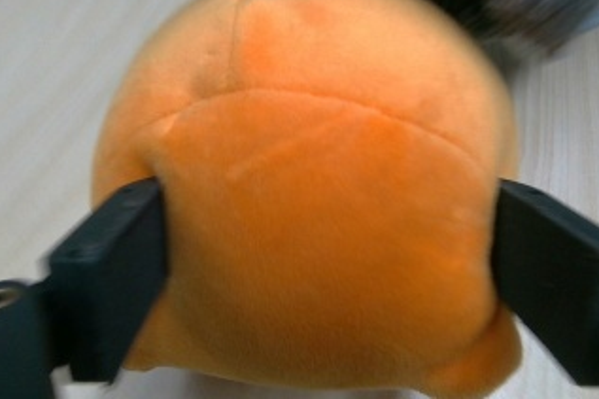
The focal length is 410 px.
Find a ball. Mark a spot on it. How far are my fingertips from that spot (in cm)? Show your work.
Where the fingertips would meet: pixel (322, 199), depth ~ 11.4 cm
Ball: pixel (303, 220), depth ~ 7.7 cm
Forward = object depth - fingertip depth = 7.7 - 11.4 = -3.7 cm
Right of the fingertips ~ -0.7 cm
Down from the fingertips ~ 0.2 cm
Distance = sqrt(forward**2 + right**2 + down**2) = sqrt((-3.7)**2 + (-0.7)**2 + 0.2**2) = 3.8 cm
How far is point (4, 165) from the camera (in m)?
0.212
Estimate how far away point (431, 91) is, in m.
0.081
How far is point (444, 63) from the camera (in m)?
0.085
